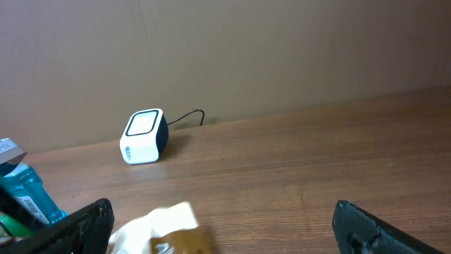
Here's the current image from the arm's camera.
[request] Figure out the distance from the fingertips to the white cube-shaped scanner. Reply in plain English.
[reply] The fingertips are 44.3 centimetres from the white cube-shaped scanner.
